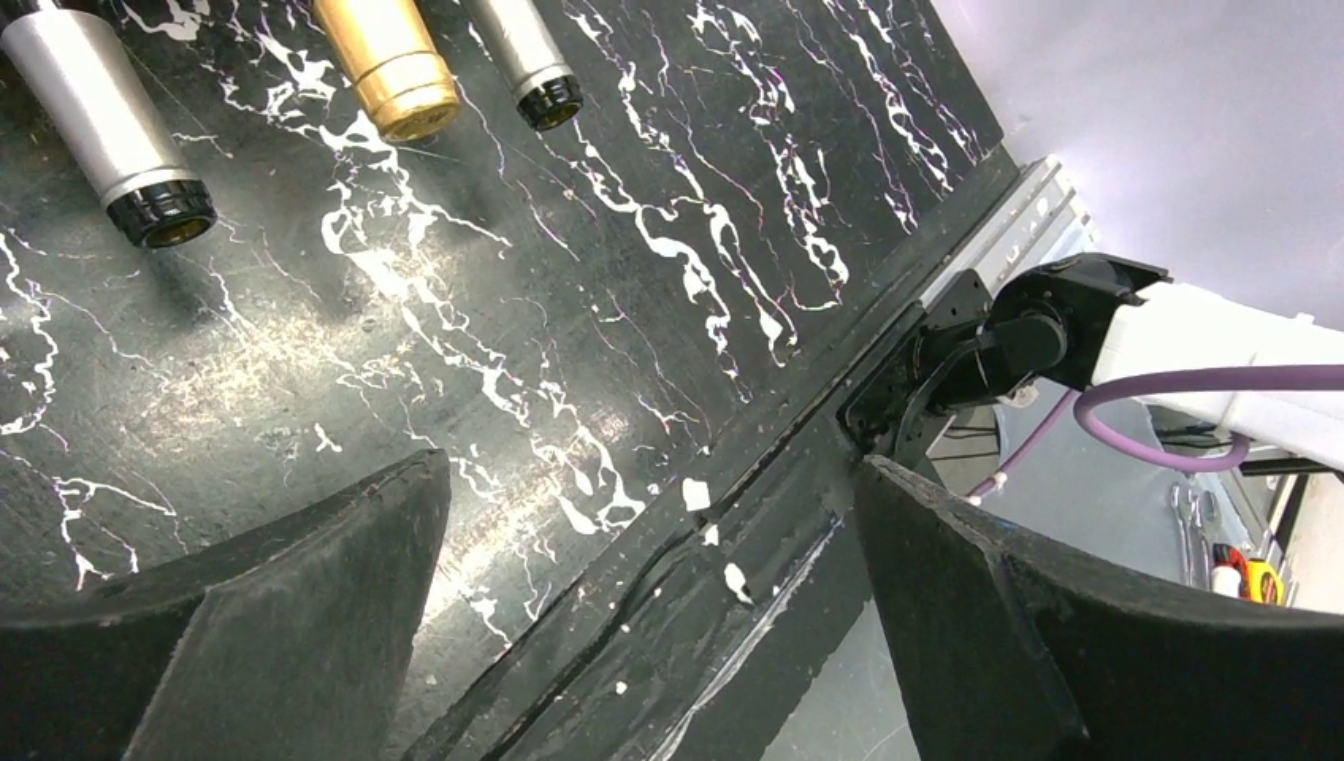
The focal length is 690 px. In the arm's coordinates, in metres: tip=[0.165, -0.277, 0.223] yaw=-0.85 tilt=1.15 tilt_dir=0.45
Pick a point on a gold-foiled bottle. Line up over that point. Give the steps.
Gold-foiled bottle: at (389, 59)
Where the gripper would land: (432, 500)
Gap right in the picture ~ -0.053 m
Gap up in the picture ~ 0.123 m
Picture right, in the arm's axes = (cos(yaw), sin(yaw)) = (cos(-0.85), sin(-0.85)) = (0.660, -0.751)
Picture up, in the arm's axes = (-sin(yaw), cos(yaw)) = (0.751, 0.660)
Move = gap right * picture right + gap up * picture up = -0.053 * (0.660, -0.751) + 0.123 * (0.751, 0.660) = (0.057, 0.121) m
Target = tip + move = (0.165, -0.277) + (0.057, 0.121) = (0.222, -0.156) m
Length of the move = sqrt(0.057**2 + 0.121**2) = 0.134 m
Lined up before moving (within 0.02 m)? 0.134 >= 0.02, so no
